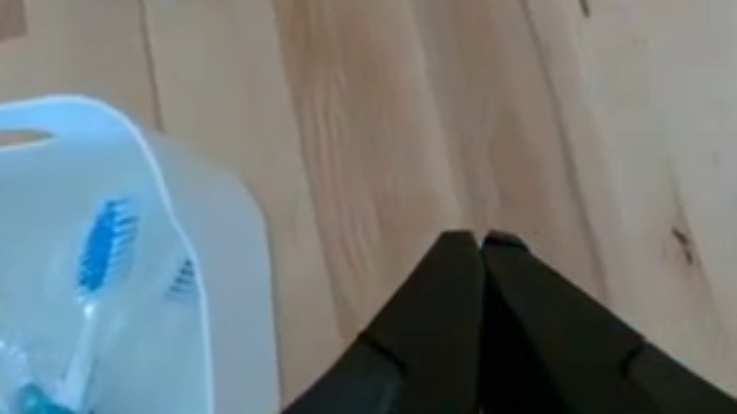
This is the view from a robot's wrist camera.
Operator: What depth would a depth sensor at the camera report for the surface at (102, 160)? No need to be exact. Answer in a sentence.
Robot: The surface at (102, 160) has a depth from the camera of 26 cm.
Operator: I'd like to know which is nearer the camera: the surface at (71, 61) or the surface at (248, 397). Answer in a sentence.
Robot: The surface at (71, 61) and the surface at (248, 397) differ in depth, and the closer of them is the surface at (248, 397).
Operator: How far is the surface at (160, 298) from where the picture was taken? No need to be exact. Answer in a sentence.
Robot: The camera sees the surface at (160, 298) at a depth of 27 cm.
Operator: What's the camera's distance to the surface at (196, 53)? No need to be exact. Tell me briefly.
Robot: The scene depth at the surface at (196, 53) is 27 cm.
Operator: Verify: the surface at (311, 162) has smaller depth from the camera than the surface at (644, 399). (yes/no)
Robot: no
